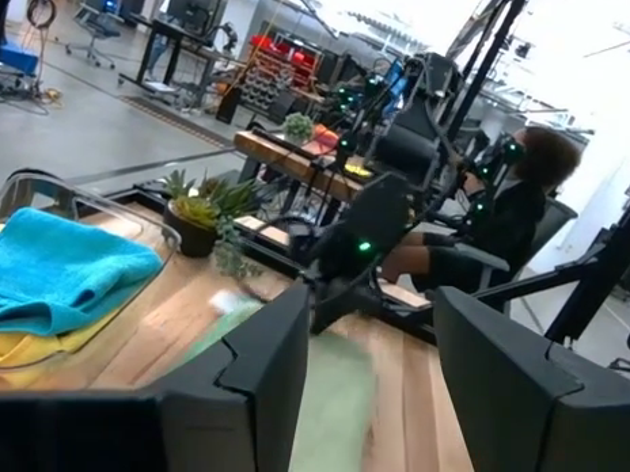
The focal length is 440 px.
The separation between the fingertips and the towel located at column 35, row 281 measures 35.9 centimeters.
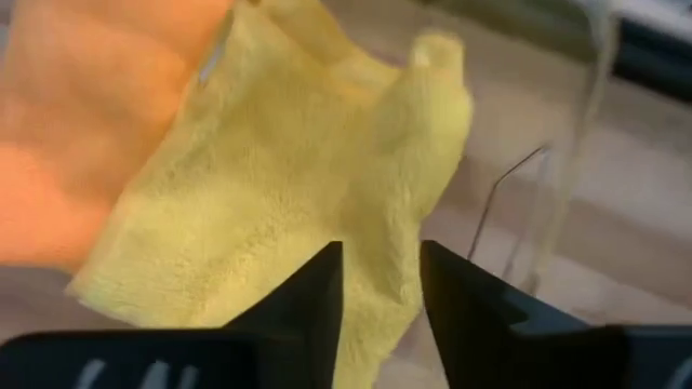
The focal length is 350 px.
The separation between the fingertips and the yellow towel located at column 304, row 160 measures 9.0 centimeters.
